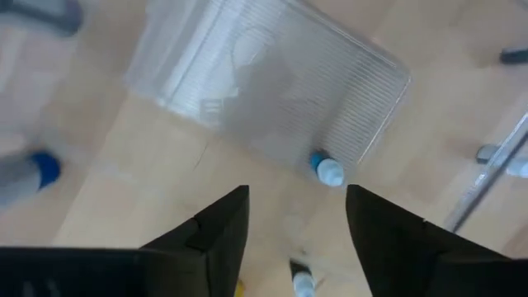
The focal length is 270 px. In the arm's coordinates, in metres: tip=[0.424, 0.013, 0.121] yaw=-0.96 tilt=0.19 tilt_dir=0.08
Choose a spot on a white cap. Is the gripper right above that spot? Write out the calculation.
White cap: pixel (331, 172)
Spot straight below the gripper: (264, 147)
Offset right in the image ≈ 0.050 m
Offset up in the image ≈ -0.017 m
Image right, in the arm's axes = (cos(yaw), sin(yaw)) = (cos(-0.96), sin(-0.96)) = (0.574, -0.819)
Image up, in the arm's axes = (-sin(yaw), cos(yaw)) = (0.819, 0.574)
Move = offset right × image right + offset up × image up = 0.050 × (0.574, -0.819) + (-0.017) × (0.819, 0.574) = (0.015, -0.051) m
New position = tip + move = (0.424, 0.013) + (0.015, -0.051) = (0.439, -0.038) m
Length of the move = √(0.015² + (-0.051)²) = 0.053 m
Lined up (within 0.02 m)? 0.053 ≥ 0.02, so no
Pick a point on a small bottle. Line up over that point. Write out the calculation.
Small bottle: pixel (30, 172)
Spot straight below the gripper: (264, 147)
Offset right in the image ≈ -0.174 m
Offset up in the image ≈ -0.011 m
Image right, in the arm's axes = (cos(yaw), sin(yaw)) = (cos(-0.96), sin(-0.96)) = (0.574, -0.819)
Image up, in the arm's axes = (-sin(yaw), cos(yaw)) = (0.819, 0.574)
Move = offset right × image right + offset up × image up = -0.174 × (0.574, -0.819) + (-0.011) × (0.819, 0.574) = (-0.109, 0.136) m
New position = tip + move = (0.424, 0.013) + (-0.109, 0.136) = (0.315, 0.149) m
Length of the move = √((-0.109)² + 0.136²) = 0.174 m
Already lined up (within 0.02 m)? 0.174 ≥ 0.02, so no
